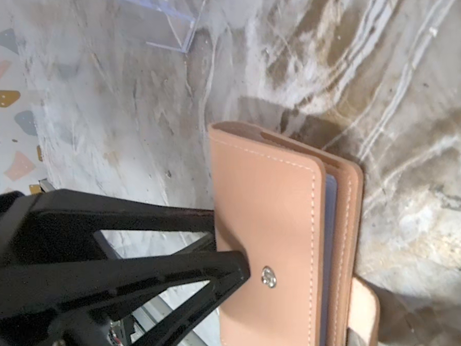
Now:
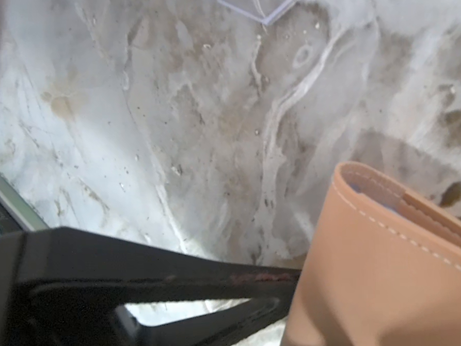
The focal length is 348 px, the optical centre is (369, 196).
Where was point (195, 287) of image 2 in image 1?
[141, 218]
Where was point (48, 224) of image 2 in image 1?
[119, 253]
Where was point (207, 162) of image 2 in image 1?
[180, 161]
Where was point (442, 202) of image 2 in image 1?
[281, 130]
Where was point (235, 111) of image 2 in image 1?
[185, 118]
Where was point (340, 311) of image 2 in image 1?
[228, 220]
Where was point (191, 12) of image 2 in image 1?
[155, 62]
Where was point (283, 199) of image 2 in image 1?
hidden
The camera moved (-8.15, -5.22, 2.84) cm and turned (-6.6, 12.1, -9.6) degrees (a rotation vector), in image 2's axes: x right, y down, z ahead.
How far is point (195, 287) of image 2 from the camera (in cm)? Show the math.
Same point in image 1: (141, 218)
Lens distortion: small, but non-square pixels can throw off triangulation
Depth by eye ≈ 10.4 cm
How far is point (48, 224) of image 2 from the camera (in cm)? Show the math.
Same point in image 1: (119, 253)
Lens distortion: small
With the camera's turn undone = (119, 253) rotated by (6.6, -12.1, 9.6) degrees = (-17, 162)
Shift in x = -17 - 48 = -65 px
Pixels from centre = -17 - 369 = -386 px
Depth = (focal length · move right - pixels from centre · move ahead) / shift = (348 · (-8.15) - (-386) · 2.84) / (-65) = (-2836.2 - (-1096.24)) / (-65) = -1739.96 / (-65) = 26.8 cm
